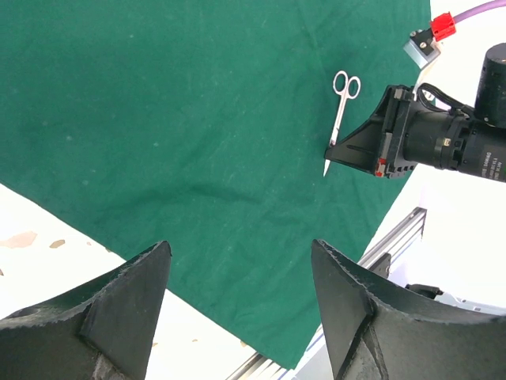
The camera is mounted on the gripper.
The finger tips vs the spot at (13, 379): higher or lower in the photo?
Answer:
Higher.
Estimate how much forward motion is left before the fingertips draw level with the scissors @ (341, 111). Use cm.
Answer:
Approx. 27.3 centimeters.
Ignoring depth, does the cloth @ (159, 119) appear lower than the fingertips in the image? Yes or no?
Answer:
No.
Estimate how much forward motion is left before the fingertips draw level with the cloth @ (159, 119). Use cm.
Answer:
Approx. 12.4 centimeters.
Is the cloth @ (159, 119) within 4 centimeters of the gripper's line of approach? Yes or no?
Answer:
No.
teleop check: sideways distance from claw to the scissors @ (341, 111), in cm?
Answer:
12.2 centimeters to the right.
